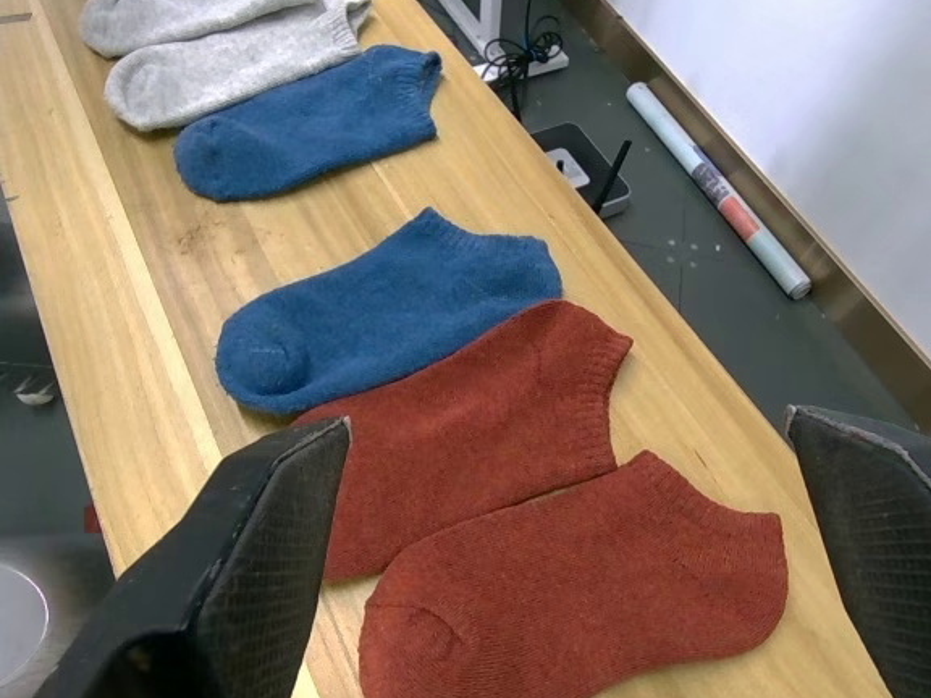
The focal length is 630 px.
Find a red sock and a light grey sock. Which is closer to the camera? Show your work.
Red sock: pixel (501, 425), depth ≈ 30.4 cm
Light grey sock: pixel (164, 86), depth ≈ 39.8 cm
Depths: 30.4 < 39.8
Answer: red sock
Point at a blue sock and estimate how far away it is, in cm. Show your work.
Location: (361, 325)
Edges: (228, 391), (526, 235)
Size in the image = sqrt((526 - 228)^2 + (391 - 235)^2) = 336 px
True size ≈ 18.3 cm
Distance from the camera = focal length * true size / size in the image = 630 * 18.3 / 336 = 34.3 cm
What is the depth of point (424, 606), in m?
0.25
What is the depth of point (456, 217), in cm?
38.9
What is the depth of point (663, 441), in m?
0.33
